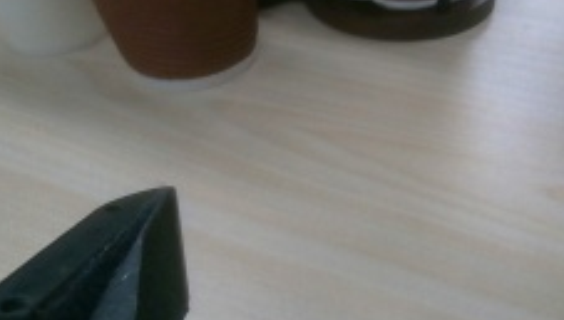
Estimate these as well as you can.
Which one's nearer, the spot at pixel (272, 271) or the spot at pixel (309, 167)? Answer: the spot at pixel (272, 271)
Find which of the spot at pixel (1, 6) and the spot at pixel (209, 164) lies farther from the camera. Answer: the spot at pixel (1, 6)
Please report the distance between the lens and the spot at pixel (421, 35). Give it in cm. A rough figure will do. Spell it out. Answer: twenty-six centimetres
How much distance separates the camera from the spot at pixel (242, 145) (cm)? A rough figure will do. Spell it out. Answer: twenty-two centimetres
Tell me how far into the scene the spot at pixel (515, 127) sits, measured from the camera. Give it in cm. A rough figure will do. Spell it out. Answer: twenty-one centimetres
I'm wondering how far the spot at pixel (421, 35) is from the spot at pixel (209, 164). Give it in cm. A rough figure will do. Spell it out. Answer: twelve centimetres
Please determine how far apart the spot at pixel (515, 127) and the spot at pixel (242, 145) are. Give it in cm. A rough figure will do. Spell it out. Answer: eleven centimetres
